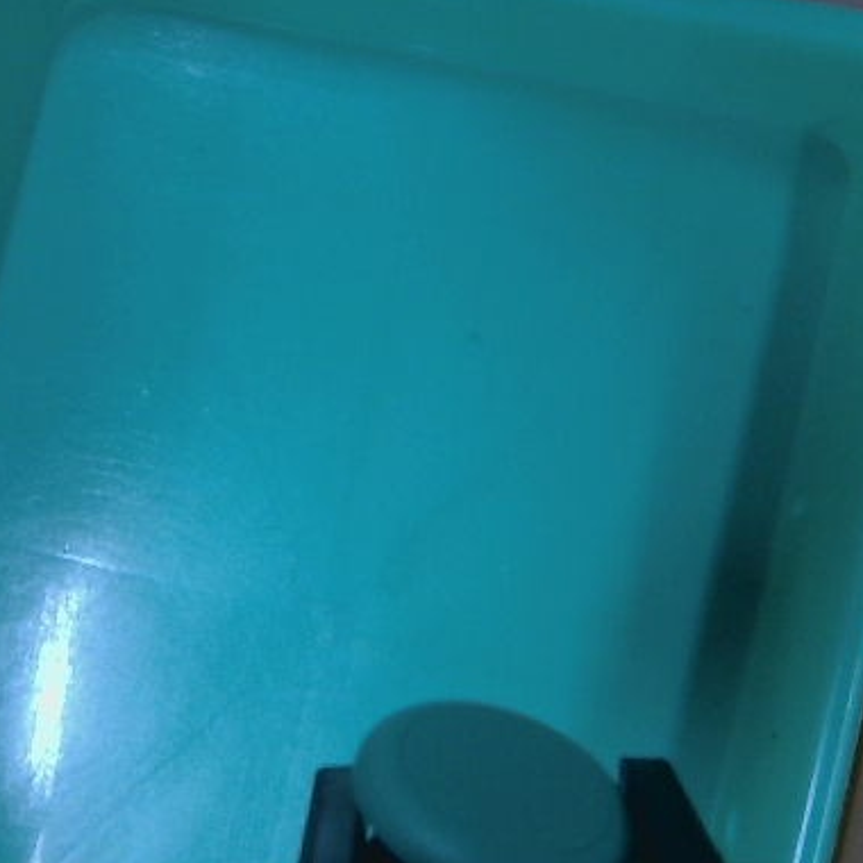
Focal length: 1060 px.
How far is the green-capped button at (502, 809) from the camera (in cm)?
13.6
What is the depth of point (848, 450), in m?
0.244
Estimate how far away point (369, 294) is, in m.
0.271
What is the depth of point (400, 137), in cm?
27.2
